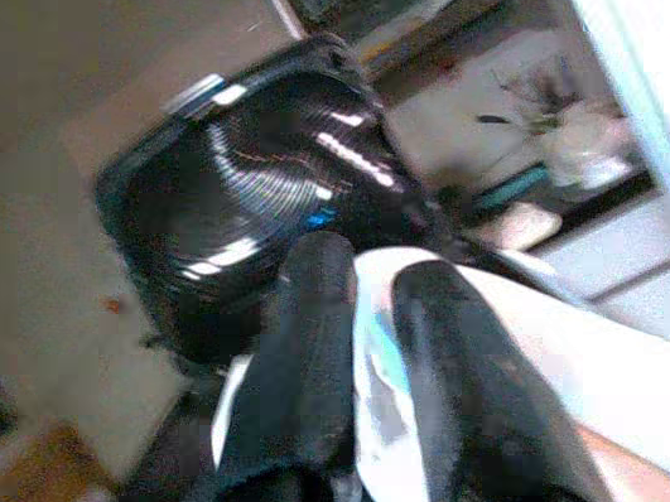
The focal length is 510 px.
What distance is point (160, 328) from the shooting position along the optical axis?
795 mm

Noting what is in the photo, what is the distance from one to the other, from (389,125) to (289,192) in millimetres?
173

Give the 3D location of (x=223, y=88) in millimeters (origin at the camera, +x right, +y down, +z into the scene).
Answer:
(-151, -222, 698)

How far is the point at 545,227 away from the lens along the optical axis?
112.3 centimetres

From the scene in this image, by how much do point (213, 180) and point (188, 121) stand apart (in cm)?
8.8

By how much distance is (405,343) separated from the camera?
0.081 meters

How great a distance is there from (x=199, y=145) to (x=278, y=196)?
131 millimetres

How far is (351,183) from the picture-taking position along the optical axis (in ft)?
2.287

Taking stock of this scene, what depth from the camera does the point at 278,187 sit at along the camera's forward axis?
71.1cm

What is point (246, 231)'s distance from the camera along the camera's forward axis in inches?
28.53

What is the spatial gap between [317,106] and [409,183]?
0.165 m

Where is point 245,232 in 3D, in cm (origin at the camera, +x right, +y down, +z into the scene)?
(-12.6, -2.6, 72.5)

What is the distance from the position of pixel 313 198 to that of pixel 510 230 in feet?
2.093

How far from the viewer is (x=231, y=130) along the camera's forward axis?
2.322 feet

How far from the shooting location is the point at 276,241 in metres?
0.719

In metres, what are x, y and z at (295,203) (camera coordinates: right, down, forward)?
(-0.054, -0.066, 0.709)

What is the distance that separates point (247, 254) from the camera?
28.86 inches
